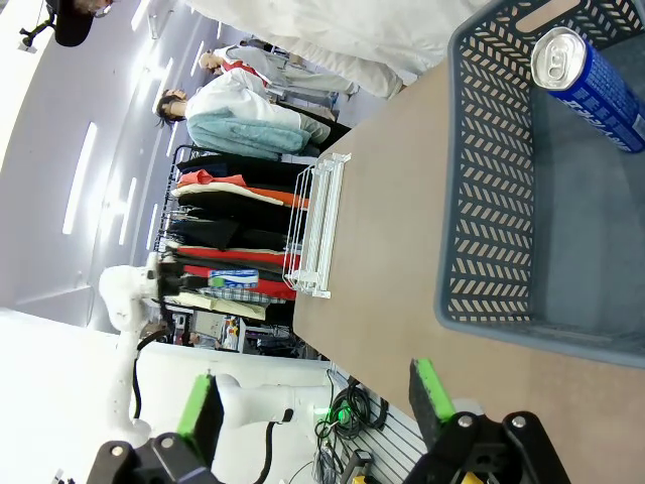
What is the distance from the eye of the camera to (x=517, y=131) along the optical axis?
32.6cm

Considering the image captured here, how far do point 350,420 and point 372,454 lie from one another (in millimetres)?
92

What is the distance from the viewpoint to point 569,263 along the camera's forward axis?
0.28 metres

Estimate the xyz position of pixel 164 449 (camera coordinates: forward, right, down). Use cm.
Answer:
(8.2, -4.0, 5.2)

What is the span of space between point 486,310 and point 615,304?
119 mm

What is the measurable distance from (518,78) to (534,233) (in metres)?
0.17

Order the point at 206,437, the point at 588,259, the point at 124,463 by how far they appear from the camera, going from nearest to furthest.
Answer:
the point at 124,463 → the point at 206,437 → the point at 588,259

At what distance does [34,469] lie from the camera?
2.719 feet

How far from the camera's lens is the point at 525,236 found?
323 mm

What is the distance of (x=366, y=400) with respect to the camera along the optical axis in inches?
29.58

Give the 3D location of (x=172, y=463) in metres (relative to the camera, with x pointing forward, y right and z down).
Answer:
(0.077, -0.036, 0.053)

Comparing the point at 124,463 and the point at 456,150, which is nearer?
the point at 124,463

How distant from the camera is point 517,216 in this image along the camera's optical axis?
1.046 feet

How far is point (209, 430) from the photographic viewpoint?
109mm

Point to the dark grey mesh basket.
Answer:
[494,201]

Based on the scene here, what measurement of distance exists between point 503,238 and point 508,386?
0.15m

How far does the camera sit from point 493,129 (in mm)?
308

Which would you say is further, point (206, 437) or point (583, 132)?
point (583, 132)
